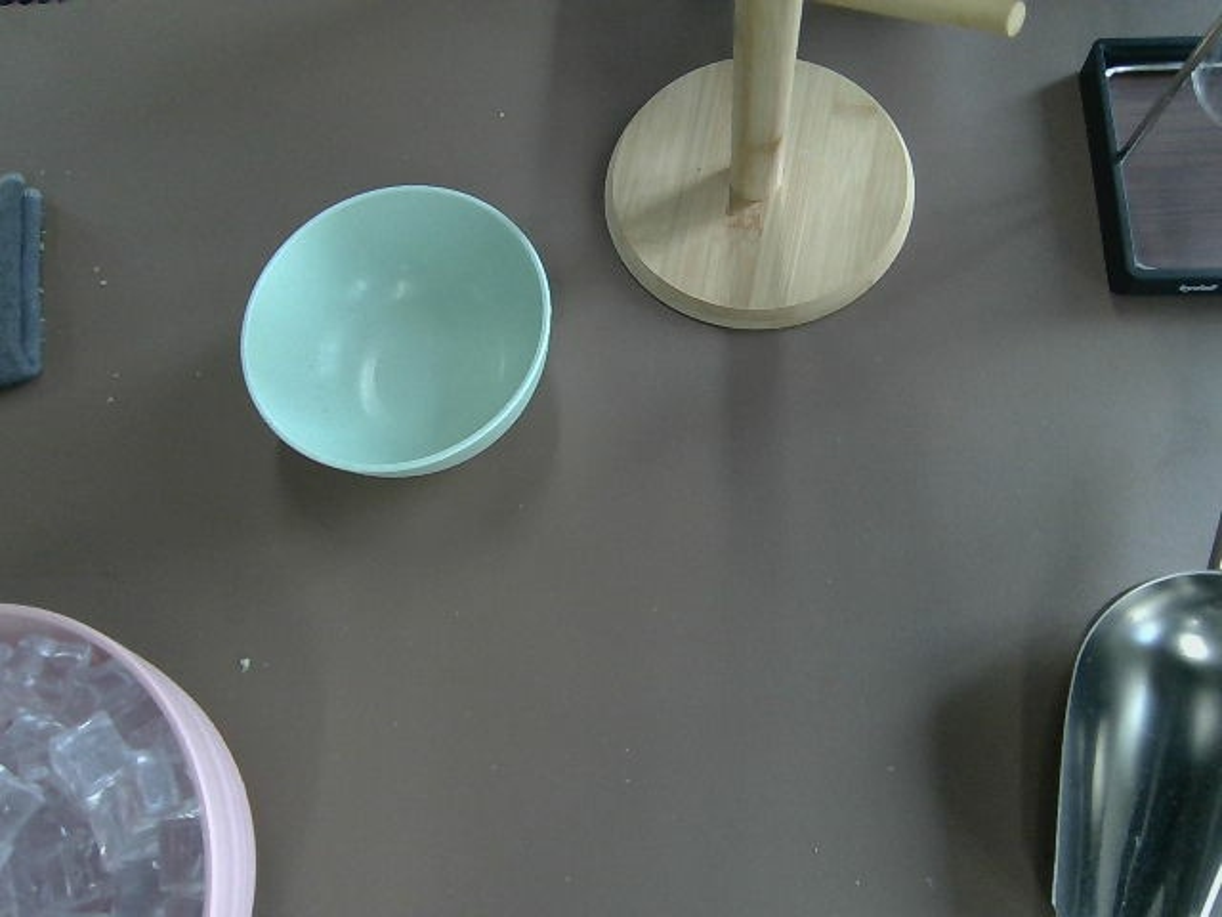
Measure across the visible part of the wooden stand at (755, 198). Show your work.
Actual size ≈ 14.8 cm
Edges: (664, 302), (854, 87)
Size in pixels = √((854 − 664)² + (302 − 87)²) = 287 px
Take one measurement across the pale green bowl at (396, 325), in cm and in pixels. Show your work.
Actual size ≈ 13.4 cm
Edges: (243, 330), (548, 330)
Size in pixels = 548 − 243 = 305 px
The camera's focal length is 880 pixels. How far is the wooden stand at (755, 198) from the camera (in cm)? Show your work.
Distance = focal length × actual size / size in pixels = 880 × 14.8 / 287 = 45.4 cm
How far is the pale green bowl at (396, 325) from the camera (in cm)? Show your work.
Distance = focal length × actual size / size in pixels = 880 × 13.4 / 305 = 38.7 cm
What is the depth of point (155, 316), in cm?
45.5
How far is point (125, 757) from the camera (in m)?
0.301
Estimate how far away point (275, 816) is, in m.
0.371
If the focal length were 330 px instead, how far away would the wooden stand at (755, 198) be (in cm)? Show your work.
Distance = focal length × actual size / size in pixels = 330 × 14.8 / 287 = 17.0 cm
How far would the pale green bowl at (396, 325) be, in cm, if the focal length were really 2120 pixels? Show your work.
Distance = focal length × actual size / size in pixels = 2120 × 13.4 / 305 = 93.1 cm
